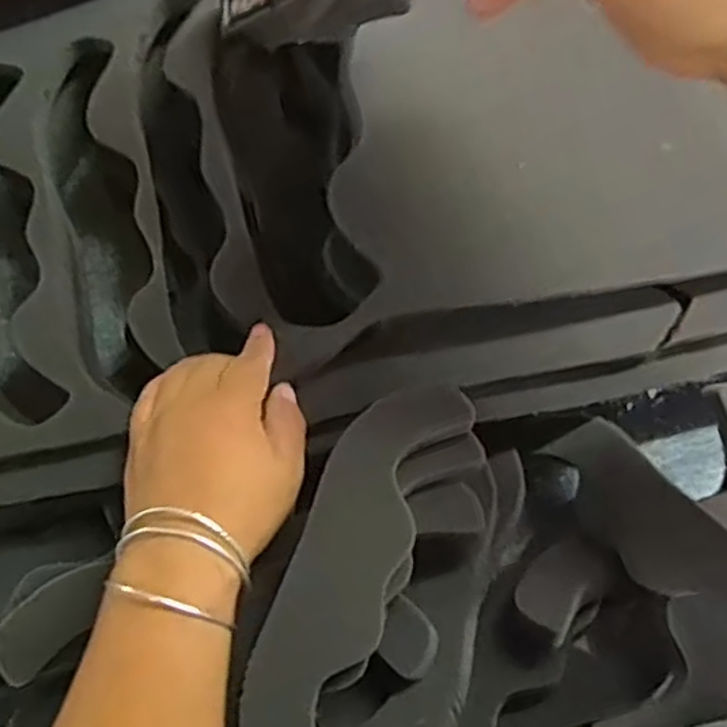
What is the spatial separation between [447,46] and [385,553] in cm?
26.3

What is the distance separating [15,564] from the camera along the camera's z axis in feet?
1.48

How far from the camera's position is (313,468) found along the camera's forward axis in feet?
1.34

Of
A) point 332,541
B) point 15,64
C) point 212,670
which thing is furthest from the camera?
point 15,64

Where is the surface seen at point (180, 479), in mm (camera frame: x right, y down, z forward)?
(-88, 56, 366)

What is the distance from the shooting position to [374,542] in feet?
1.23

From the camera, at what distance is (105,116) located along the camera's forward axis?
1.543 ft

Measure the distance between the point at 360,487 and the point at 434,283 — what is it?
0.414 feet

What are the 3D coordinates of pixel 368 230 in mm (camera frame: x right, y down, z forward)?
(2, -70, 429)

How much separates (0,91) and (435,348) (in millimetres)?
309

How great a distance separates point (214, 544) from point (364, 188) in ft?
0.67

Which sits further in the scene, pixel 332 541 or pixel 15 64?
pixel 15 64

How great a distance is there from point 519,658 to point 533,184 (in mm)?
265

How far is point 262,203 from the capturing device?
47.7cm

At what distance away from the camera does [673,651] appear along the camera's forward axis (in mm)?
408

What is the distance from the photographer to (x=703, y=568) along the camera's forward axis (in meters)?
0.39

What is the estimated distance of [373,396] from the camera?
1.490 ft

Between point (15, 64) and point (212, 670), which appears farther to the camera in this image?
point (15, 64)

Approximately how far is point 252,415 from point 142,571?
9.6cm

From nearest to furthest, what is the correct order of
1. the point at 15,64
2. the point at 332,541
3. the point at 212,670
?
the point at 212,670, the point at 332,541, the point at 15,64

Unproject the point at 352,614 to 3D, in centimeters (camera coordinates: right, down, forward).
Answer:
(-0.6, 12.0, 36.2)

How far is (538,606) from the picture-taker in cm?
41.0
